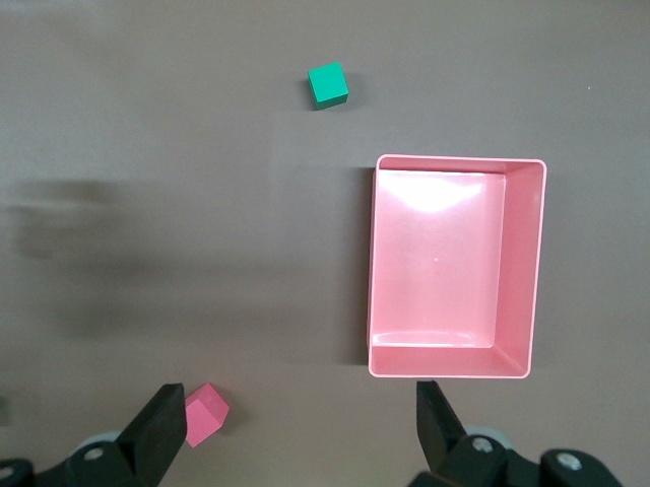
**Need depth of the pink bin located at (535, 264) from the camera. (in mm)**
583 mm

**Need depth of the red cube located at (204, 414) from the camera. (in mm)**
608 mm

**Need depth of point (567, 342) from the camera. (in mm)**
679 mm

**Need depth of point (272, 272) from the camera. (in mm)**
657 mm

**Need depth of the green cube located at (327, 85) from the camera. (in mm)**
589 mm

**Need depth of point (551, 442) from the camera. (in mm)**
698 mm

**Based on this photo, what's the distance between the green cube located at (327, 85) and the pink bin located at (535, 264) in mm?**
411 mm

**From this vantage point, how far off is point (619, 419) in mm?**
695 mm

